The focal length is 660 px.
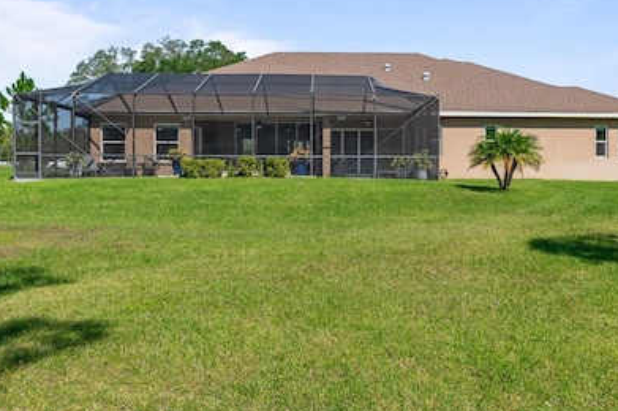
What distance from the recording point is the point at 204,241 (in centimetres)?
1024

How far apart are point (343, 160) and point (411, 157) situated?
358cm

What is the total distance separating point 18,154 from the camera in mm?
20448

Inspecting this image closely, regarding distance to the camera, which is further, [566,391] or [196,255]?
[196,255]

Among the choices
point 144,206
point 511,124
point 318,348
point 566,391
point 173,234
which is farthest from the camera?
point 511,124

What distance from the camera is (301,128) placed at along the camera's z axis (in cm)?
2660

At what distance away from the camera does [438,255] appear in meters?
8.75

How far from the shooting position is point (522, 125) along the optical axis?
25.4 m

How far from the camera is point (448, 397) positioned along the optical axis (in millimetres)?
3817

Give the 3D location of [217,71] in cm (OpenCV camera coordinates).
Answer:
(-392, -574, 2818)

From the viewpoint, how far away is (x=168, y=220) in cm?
1314

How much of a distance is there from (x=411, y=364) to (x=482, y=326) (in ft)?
3.75

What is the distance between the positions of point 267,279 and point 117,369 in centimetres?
299

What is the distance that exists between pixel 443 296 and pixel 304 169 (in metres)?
17.0

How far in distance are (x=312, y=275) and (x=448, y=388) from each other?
3.52 m

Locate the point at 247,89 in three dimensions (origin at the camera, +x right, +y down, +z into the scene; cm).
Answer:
(-210, -398, 2246)

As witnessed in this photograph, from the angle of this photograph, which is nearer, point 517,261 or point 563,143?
point 517,261

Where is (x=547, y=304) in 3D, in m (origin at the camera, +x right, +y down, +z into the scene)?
(2.20, 0.91, 6.05)

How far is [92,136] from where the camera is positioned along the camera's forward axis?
25.2m

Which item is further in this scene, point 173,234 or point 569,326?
point 173,234

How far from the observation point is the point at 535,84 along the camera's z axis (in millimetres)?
28009

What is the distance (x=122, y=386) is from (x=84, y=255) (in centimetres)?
528

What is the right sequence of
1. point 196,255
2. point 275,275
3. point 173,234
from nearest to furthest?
point 275,275
point 196,255
point 173,234
